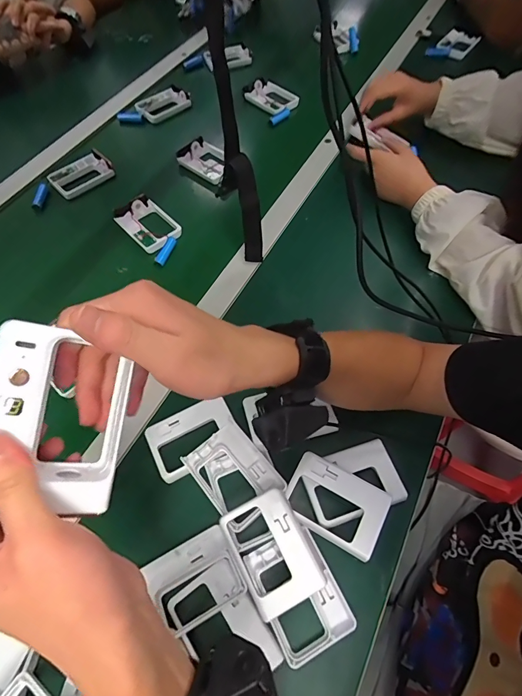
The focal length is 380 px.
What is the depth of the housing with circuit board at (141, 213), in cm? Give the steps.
Endpoints: (135, 198), (177, 239)
Actual size: about 9.1 cm
Size in pixels = sqrt((177 - 135)^2 + (239 - 198)^2) = 59 px
Distance = focal length * actual size / size in pixels = 380 * 9.1 / 59 = 58.6 cm
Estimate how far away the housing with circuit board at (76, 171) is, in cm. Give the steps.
Endpoints: (55, 190), (109, 160)
Actual size: about 11.0 cm
Size in pixels = sqrt((109 - 55)^2 + (190 - 160)^2) = 62 px
Distance = focal length * actual size / size in pixels = 380 * 11.0 / 62 = 67.4 cm
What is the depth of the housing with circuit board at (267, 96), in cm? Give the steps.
Endpoints: (247, 86), (292, 110)
Actual size: about 10.4 cm
Size in pixels = sqrt((292 - 247)^2 + (110 - 86)^2) = 51 px
Distance = focal length * actual size / size in pixels = 380 * 10.4 / 51 = 77.5 cm
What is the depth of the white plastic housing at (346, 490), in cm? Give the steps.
Endpoints: (290, 480), (381, 530)
Actual size: about 9.9 cm
Size in pixels = sqrt((381 - 290)^2 + (530 - 480)^2) = 104 px
Distance = focal length * actual size / size in pixels = 380 * 9.9 / 104 = 36.2 cm
